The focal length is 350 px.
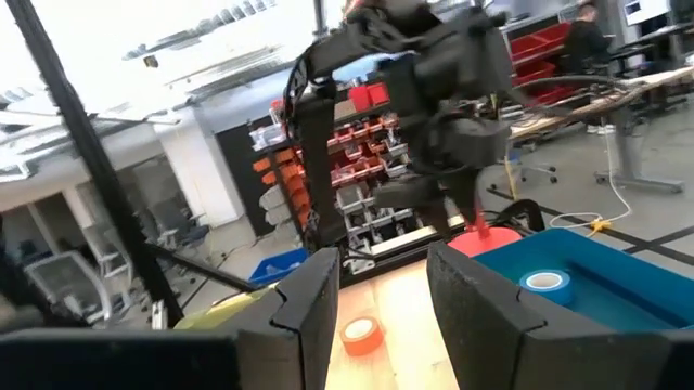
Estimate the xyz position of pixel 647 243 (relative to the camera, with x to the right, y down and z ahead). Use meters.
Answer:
(1.953, 0.290, 2.232)

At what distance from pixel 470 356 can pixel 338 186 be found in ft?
8.887

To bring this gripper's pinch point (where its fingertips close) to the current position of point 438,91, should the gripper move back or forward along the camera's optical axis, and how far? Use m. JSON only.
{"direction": "forward", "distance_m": 0.230}

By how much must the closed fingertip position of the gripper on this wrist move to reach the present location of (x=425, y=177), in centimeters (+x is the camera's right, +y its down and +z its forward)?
(7.4, -4.1, 26.3)

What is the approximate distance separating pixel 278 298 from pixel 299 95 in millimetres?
513

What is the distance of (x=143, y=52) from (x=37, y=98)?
1174 mm

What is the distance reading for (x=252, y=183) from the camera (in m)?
5.029

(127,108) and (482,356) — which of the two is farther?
(127,108)

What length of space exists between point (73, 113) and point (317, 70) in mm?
513

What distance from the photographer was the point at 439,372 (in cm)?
42.5

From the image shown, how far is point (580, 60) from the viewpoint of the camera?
13.272ft

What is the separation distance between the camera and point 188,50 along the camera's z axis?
14.139 feet

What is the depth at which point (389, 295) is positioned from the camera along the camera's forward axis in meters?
0.653

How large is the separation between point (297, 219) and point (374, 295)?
259.9 cm

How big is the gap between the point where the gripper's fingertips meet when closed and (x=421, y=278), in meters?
0.600

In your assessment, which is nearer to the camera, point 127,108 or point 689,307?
point 689,307

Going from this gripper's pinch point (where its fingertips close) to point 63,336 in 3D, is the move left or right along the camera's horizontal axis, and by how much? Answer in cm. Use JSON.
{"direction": "left", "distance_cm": 3.9}

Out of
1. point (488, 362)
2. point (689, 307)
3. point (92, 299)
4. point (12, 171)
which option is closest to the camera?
point (488, 362)

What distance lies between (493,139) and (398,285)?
1.348ft

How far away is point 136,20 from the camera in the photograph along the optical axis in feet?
11.792

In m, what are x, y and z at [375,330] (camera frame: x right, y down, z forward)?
(0.044, 0.198, 0.519)

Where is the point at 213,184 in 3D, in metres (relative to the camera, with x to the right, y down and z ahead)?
(-1.986, -0.206, 5.190)

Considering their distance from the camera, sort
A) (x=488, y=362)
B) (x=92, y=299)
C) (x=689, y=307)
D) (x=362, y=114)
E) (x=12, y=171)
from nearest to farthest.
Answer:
(x=488, y=362)
(x=689, y=307)
(x=362, y=114)
(x=92, y=299)
(x=12, y=171)

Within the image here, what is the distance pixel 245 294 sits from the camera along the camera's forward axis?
0.751m

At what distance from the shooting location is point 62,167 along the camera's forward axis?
426.6cm

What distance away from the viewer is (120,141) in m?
4.698

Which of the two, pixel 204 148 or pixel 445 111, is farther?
pixel 204 148
